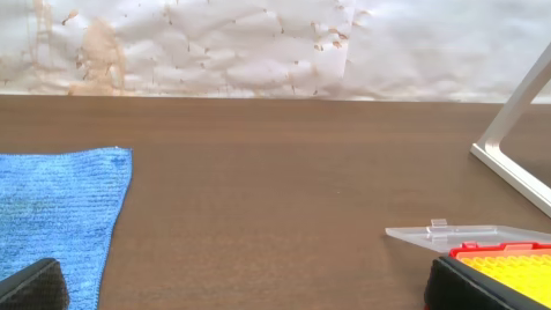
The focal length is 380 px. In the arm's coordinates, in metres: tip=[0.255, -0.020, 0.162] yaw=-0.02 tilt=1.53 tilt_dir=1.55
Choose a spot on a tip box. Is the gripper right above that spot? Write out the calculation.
Tip box: at (544, 273)
Spot straight below the gripper: below the picture
Error right in the picture ≈ 0.223 m
Error up in the picture ≈ 0.135 m
Picture right, in the arm's axes = (cos(yaw), sin(yaw)) = (cos(-0.02), sin(-0.02)) = (1.000, -0.020)
Picture up, in the arm's axes = (-sin(yaw), cos(yaw)) = (0.020, 1.000)
Move = error right * picture right + error up * picture up = 0.223 * (1.000, -0.020) + 0.135 * (0.020, 1.000) = (0.226, 0.131) m
Target = tip + move = (0.255, -0.020) + (0.226, 0.131) = (0.481, 0.111) m
Distance to move = sqrt(0.226^2 + 0.131^2) = 0.261 m
Lined up (within 0.02 m)? 0.261 >= 0.02, so no
